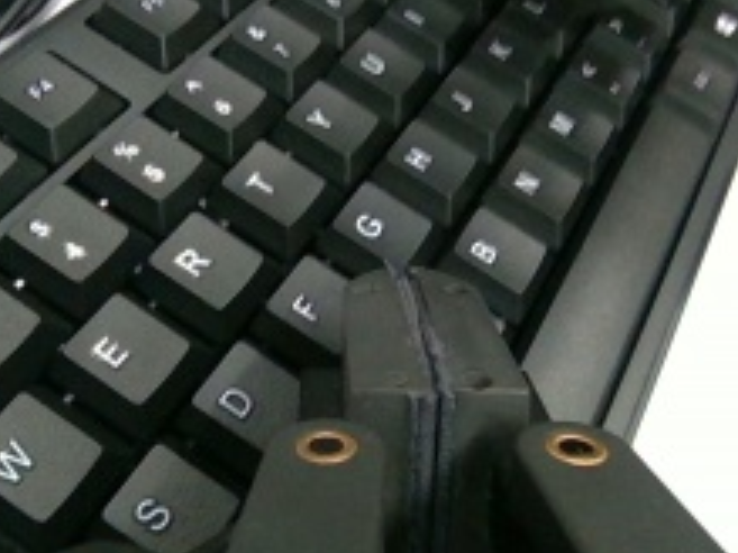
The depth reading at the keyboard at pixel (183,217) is 4.8 inches.
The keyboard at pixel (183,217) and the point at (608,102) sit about 3.6 inches from each other.
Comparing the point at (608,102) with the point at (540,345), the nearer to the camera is the point at (540,345).
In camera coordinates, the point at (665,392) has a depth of 5.7 inches.
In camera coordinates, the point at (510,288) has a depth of 5.0 inches.
